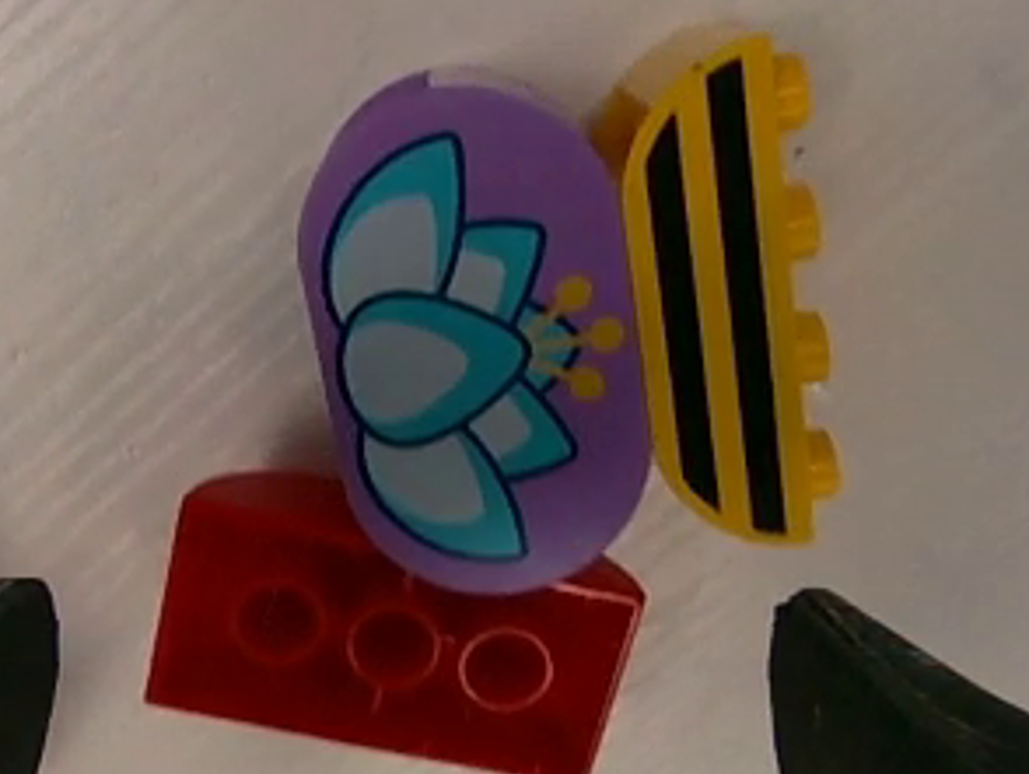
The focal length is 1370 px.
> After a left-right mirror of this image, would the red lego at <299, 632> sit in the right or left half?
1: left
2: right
2
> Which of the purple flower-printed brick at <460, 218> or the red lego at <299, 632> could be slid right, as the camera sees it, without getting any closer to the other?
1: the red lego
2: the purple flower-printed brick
2
